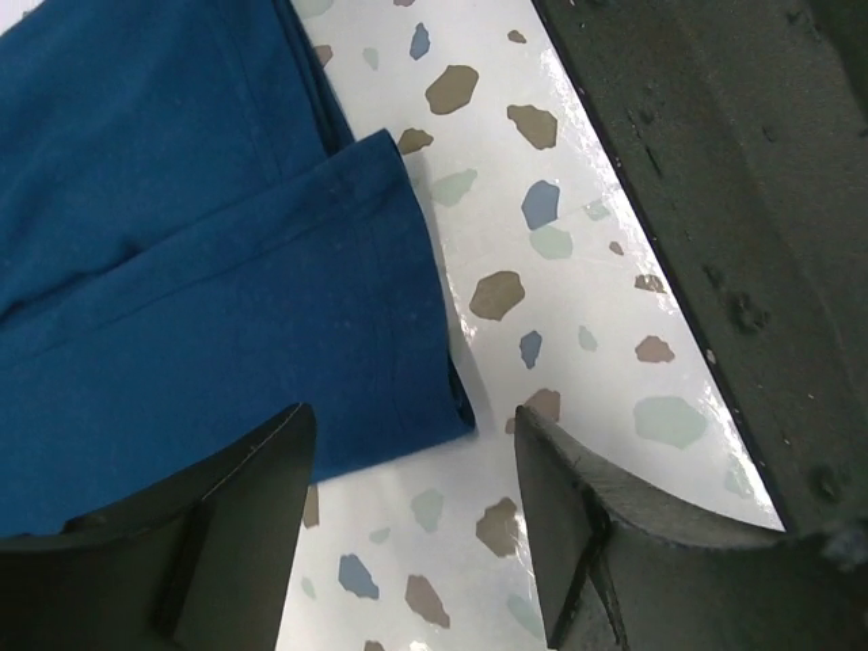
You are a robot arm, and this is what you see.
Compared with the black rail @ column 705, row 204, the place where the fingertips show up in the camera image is lower.
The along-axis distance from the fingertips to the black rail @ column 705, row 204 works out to 0.051 m.
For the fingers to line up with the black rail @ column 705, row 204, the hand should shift 0.087 m right.
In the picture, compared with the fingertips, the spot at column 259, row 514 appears lower.
